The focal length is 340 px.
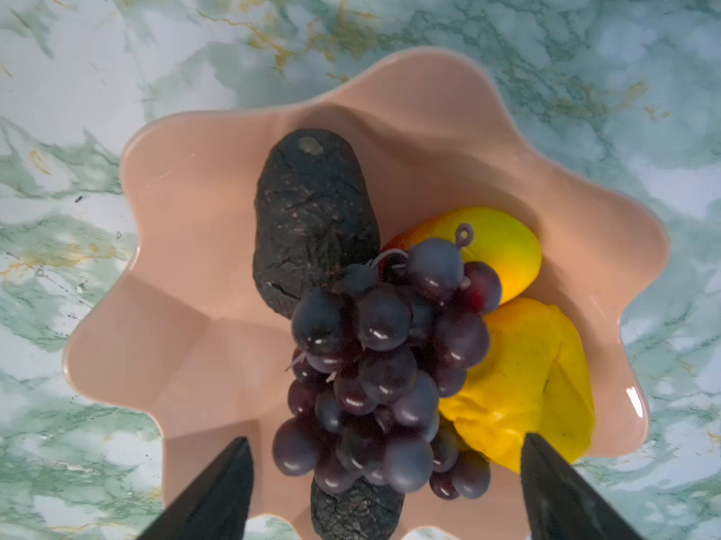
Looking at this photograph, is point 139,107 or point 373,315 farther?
point 139,107

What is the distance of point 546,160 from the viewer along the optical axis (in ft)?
0.391

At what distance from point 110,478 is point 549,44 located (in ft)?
1.285

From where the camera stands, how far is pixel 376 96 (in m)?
0.112

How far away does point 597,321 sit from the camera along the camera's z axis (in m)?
0.147

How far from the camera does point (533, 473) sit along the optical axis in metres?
0.083

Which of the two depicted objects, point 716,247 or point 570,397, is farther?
point 716,247

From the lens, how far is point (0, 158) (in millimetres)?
184

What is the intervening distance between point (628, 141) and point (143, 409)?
271 millimetres

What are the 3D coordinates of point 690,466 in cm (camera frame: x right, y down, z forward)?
(26.4, 14.9, 25.7)

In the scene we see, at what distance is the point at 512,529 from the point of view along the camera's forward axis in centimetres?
19.1

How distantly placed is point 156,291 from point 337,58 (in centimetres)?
12.9

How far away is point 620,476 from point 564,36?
30.5cm

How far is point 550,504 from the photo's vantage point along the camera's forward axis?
7.5 cm

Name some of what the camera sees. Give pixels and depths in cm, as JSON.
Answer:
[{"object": "red-yellow mango", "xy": [498, 249], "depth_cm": 13.2}, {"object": "pink scalloped bowl", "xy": [196, 343], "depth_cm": 18.3}]

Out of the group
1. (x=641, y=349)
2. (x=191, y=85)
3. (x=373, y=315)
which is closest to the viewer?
(x=373, y=315)

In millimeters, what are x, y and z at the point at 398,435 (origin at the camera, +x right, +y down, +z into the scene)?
(13, 52, 114)

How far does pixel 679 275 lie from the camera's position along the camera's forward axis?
192 mm
